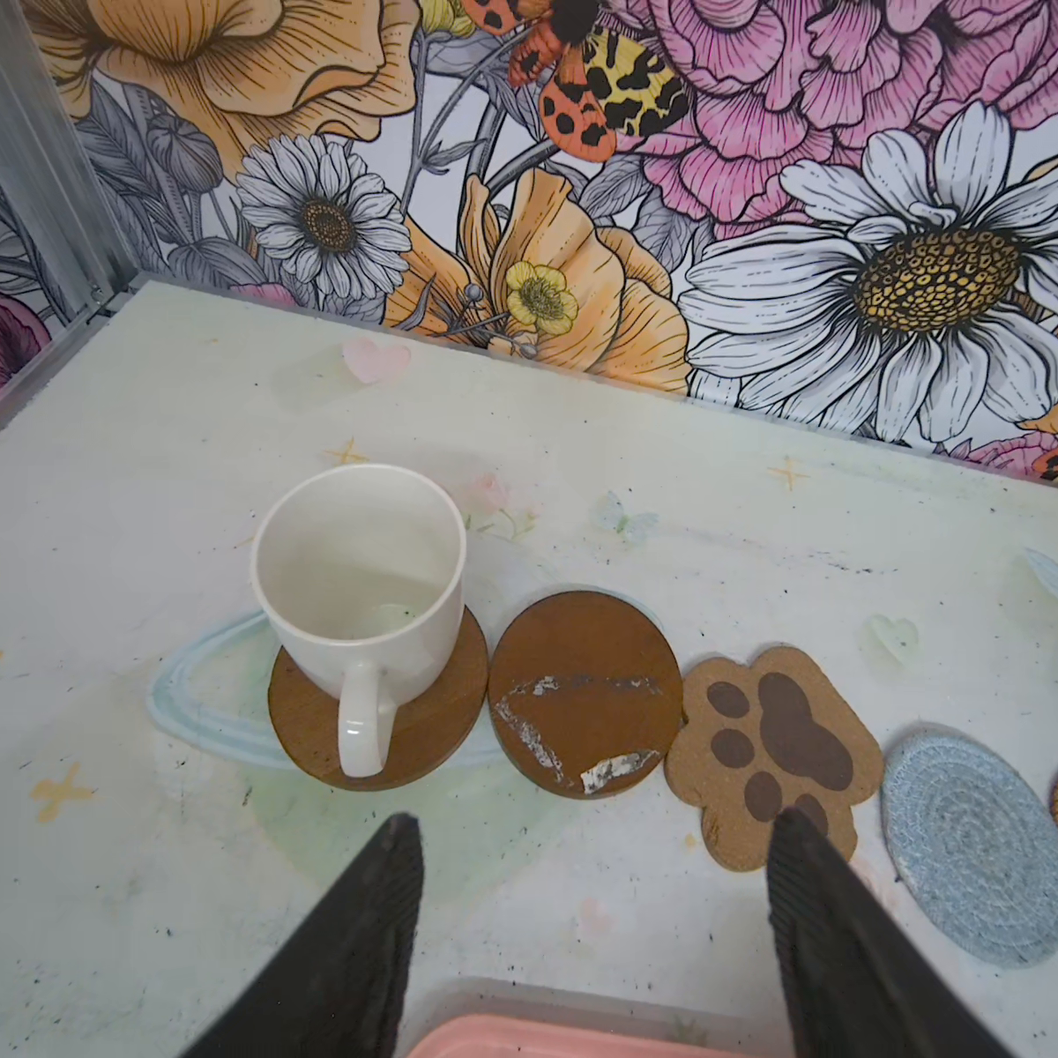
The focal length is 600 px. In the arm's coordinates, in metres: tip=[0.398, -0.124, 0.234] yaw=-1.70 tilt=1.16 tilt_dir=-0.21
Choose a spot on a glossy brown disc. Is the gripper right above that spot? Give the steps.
Glossy brown disc: pixel (433, 724)
Where the gripper would land: (506, 968)
Error right in the image ≈ -0.046 m
Error up in the image ≈ 0.095 m
Image right, in the arm's axes = (cos(yaw), sin(yaw)) = (cos(-1.70), sin(-1.70)) = (-0.129, -0.992)
Image up, in the arm's axes = (-sin(yaw), cos(yaw)) = (0.992, -0.129)
Move = error right × image right + error up × image up = -0.046 × (-0.129, -0.992) + 0.095 × (0.992, -0.129) = (0.100, 0.033) m
Target = tip + move = (0.398, -0.124) + (0.100, 0.033) = (0.498, -0.091) m
Distance to move = √(0.100² + 0.033²) = 0.105 m
Lined up (within 0.02 m)? 0.105 ≥ 0.02, so no
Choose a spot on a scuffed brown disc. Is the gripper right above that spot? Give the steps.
Scuffed brown disc: pixel (585, 690)
Where the gripper would land: (506, 968)
Error right in the image ≈ 0.032 m
Error up in the image ≈ 0.116 m
Image right, in the arm's axes = (cos(yaw), sin(yaw)) = (cos(-1.70), sin(-1.70)) = (-0.129, -0.992)
Image up, in the arm's axes = (-sin(yaw), cos(yaw)) = (0.992, -0.129)
Move = error right × image right + error up × image up = 0.032 × (-0.129, -0.992) + 0.116 × (0.992, -0.129) = (0.111, -0.047) m
Target = tip + move = (0.398, -0.124) + (0.111, -0.047) = (0.509, -0.171) m
Distance to move = √(0.111² + (-0.047)²) = 0.121 m
Lined up (within 0.02 m)? 0.121 ≥ 0.02, so no
